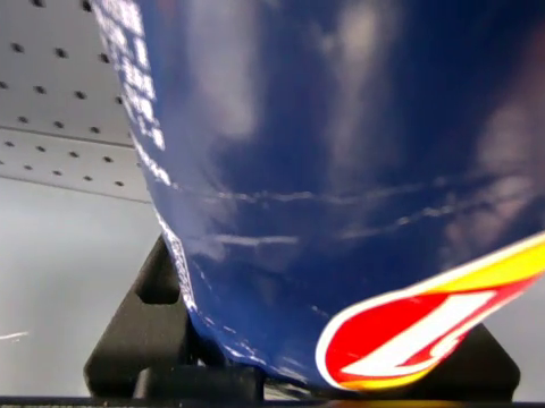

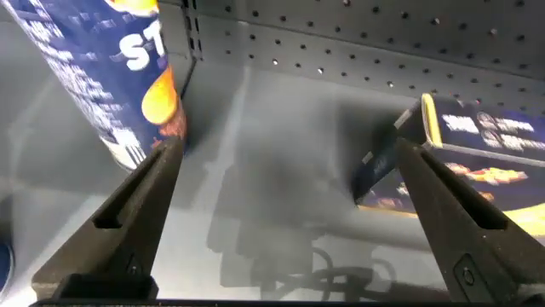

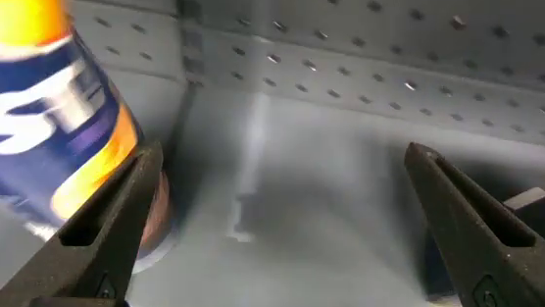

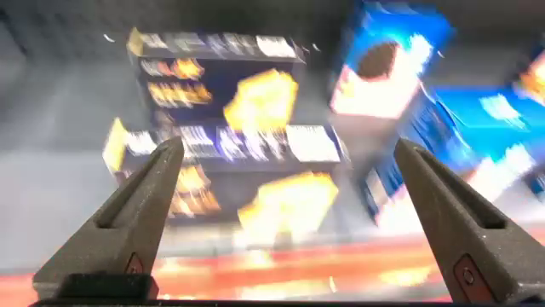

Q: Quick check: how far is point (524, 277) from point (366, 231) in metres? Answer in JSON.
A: {"answer_m": 0.235}
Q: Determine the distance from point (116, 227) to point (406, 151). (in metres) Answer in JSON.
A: {"answer_m": 0.104}
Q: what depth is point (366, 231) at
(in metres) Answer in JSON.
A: {"answer_m": 0.287}
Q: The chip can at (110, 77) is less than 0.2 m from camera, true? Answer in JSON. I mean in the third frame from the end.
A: {"answer": true}
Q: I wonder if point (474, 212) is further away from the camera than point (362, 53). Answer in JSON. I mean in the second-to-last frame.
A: {"answer": false}
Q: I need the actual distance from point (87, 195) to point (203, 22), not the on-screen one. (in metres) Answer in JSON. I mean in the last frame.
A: {"answer_m": 0.253}
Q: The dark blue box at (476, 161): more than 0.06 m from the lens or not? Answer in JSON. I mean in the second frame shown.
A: {"answer": true}
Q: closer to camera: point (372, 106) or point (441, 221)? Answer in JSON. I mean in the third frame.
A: {"answer": "point (441, 221)"}
